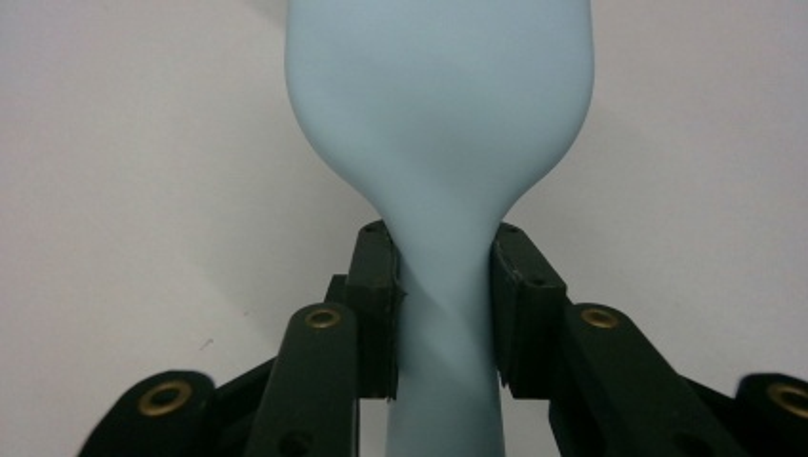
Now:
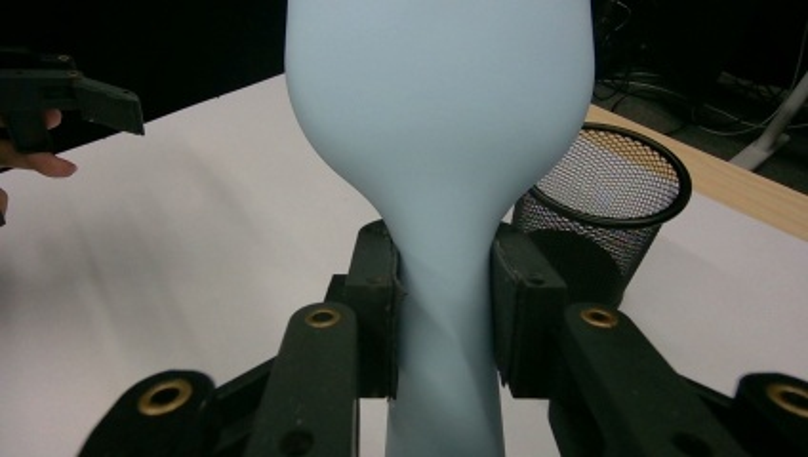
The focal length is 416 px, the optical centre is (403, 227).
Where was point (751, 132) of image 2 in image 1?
out of view
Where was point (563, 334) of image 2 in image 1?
on the gripper
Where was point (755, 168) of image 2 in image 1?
out of view
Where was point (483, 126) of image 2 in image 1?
moved
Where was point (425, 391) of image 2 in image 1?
moved
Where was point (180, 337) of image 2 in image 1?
out of view
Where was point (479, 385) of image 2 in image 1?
on the gripper
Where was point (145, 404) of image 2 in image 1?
on the gripper
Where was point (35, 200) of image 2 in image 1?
out of view
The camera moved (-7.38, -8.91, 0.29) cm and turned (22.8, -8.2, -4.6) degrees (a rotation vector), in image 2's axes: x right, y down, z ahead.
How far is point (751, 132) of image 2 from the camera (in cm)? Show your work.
In image 1: out of view, so can't triangulate
Depth by eye ≈ 146.6 cm
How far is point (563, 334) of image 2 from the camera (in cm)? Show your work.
In image 1: it moves with the camera, so can't triangulate
Depth by eye ≈ 7.0 cm
